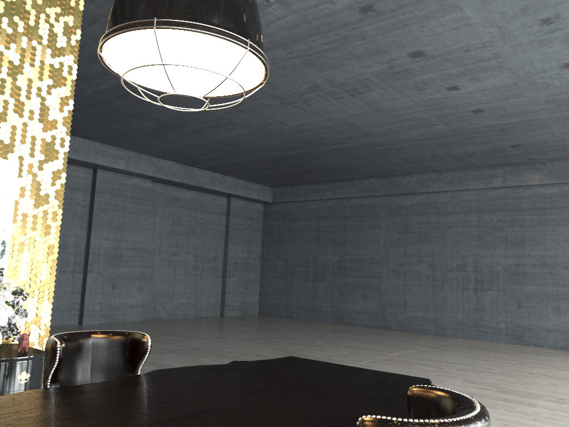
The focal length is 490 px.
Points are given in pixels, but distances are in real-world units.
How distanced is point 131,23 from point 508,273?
1230cm

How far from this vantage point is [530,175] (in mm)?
11907

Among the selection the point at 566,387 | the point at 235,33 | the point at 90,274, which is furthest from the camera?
the point at 90,274

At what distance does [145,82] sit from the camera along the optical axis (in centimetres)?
205

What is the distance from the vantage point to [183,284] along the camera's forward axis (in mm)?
14499

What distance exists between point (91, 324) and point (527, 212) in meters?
10.9

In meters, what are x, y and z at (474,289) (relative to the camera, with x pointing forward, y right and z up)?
(12.54, 4.83, -2.07)

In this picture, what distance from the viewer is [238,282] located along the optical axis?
16097 mm

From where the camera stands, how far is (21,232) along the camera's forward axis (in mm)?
4393

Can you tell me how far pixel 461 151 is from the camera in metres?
11.1

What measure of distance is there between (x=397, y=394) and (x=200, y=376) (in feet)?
3.03

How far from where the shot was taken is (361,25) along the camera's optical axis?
5.74 m

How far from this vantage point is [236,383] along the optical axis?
2248 millimetres

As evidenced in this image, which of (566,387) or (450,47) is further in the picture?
(566,387)

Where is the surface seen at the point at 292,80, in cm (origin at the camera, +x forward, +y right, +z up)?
(748, 12, 194)

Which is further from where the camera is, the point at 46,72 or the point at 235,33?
the point at 46,72

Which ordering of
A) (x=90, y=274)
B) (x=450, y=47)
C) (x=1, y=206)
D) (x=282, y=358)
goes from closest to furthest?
(x=282, y=358)
(x=1, y=206)
(x=450, y=47)
(x=90, y=274)

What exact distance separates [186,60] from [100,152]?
10.5 meters

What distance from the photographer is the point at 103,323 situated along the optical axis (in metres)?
12.2

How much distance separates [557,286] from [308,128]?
22.7 ft

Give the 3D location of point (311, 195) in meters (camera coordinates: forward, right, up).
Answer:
(15.85, 0.87, 0.40)

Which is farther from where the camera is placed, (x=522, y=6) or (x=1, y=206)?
(x=522, y=6)

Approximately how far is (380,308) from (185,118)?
26.0 ft
